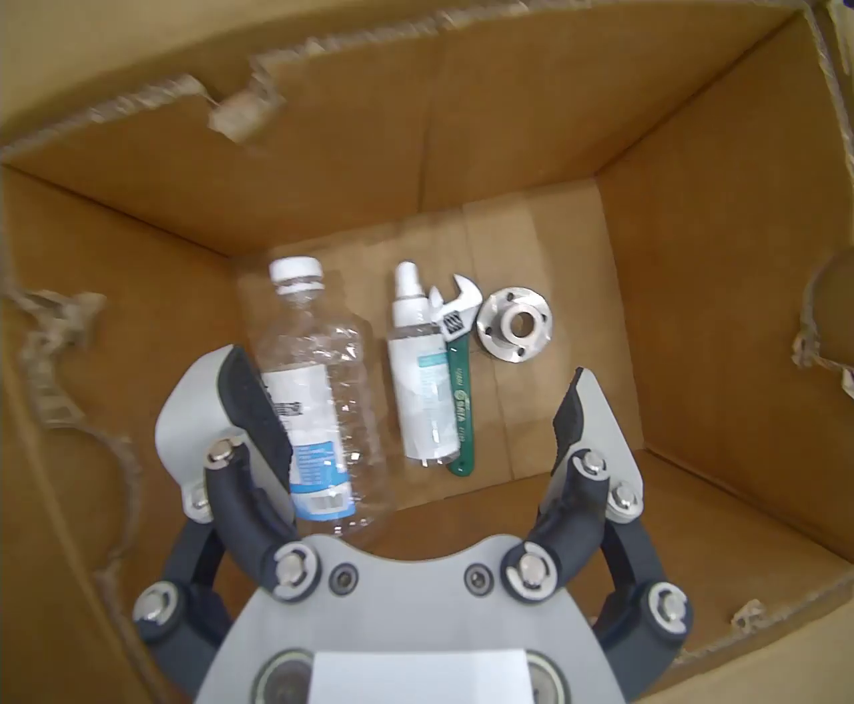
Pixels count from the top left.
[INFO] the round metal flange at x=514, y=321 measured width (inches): 2.2
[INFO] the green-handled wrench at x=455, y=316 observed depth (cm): 23.2
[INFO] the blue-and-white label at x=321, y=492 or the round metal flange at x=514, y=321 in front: blue-and-white label
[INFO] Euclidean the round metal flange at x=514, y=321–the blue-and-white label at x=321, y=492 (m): 0.178
